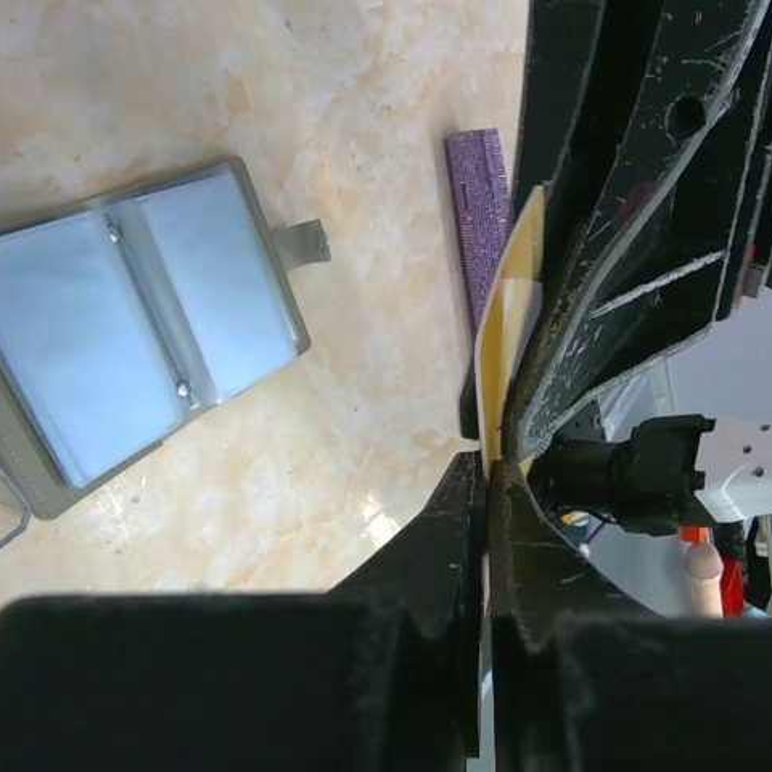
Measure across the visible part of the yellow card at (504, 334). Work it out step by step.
Actual span ~ 5.3 cm
Opposite edges: (481, 427), (542, 189)
Apparent span = sqrt((542 - 481)**2 + (427 - 189)**2) = 246 px
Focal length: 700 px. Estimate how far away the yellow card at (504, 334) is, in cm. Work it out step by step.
Distance = focal length * actual span / apparent span = 700 * 5.3 / 246 = 15.1 cm
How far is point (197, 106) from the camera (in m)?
0.324
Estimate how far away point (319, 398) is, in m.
0.393
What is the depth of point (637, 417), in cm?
80.5
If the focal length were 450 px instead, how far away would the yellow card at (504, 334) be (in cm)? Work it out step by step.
Distance = focal length * actual span / apparent span = 450 * 5.3 / 246 = 9.7 cm
